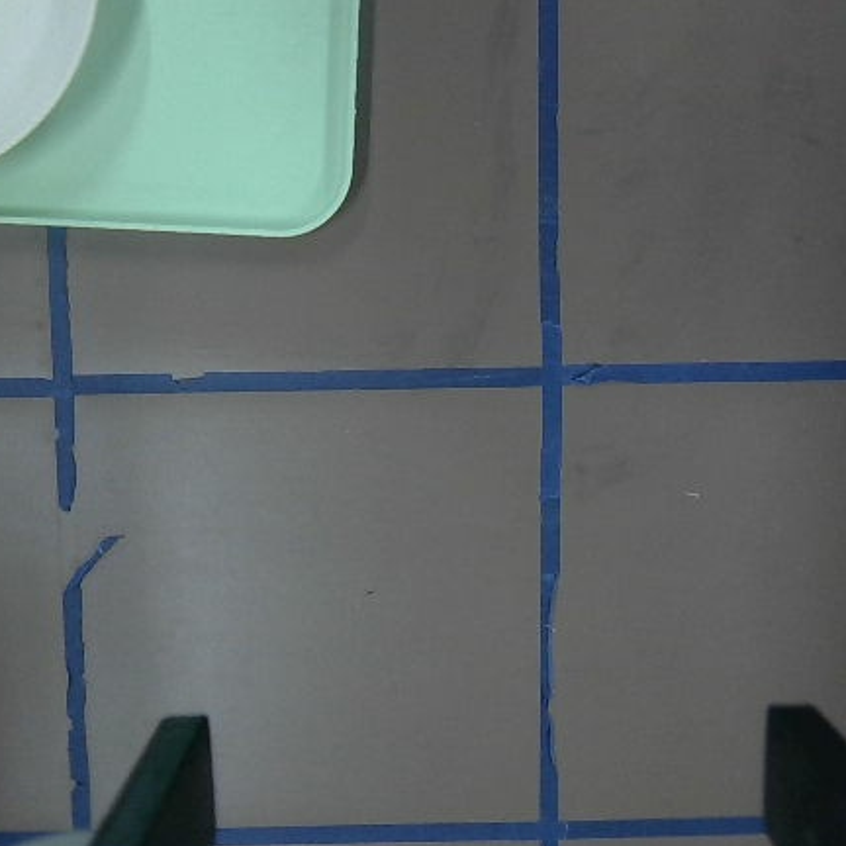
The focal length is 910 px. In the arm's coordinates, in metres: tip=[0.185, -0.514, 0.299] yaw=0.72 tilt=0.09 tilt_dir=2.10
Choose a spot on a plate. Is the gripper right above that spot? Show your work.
Plate: at (30, 8)
Going straight down, the gripper lands at: (435, 508)
Gap right in the picture ≈ -0.189 m
Gap up in the picture ≈ 0.247 m
Picture right, in the arm's axes = (cos(yaw), sin(yaw)) = (cos(0.72), sin(0.72)) = (0.752, 0.659)
Picture up, in the arm's axes = (-sin(yaw), cos(yaw)) = (-0.659, 0.752)
Move = gap right × picture right + gap up × picture up = -0.189 × (0.752, 0.659) + 0.247 × (-0.659, 0.752) = (-0.305, 0.061) m
New position = tip + move = (0.185, -0.514) + (-0.305, 0.061) = (-0.120, -0.453) m
Distance to move = √((-0.305)² + 0.061²) = 0.311 m
Lined up (within 0.02 m)? 0.311 ≥ 0.02, so no
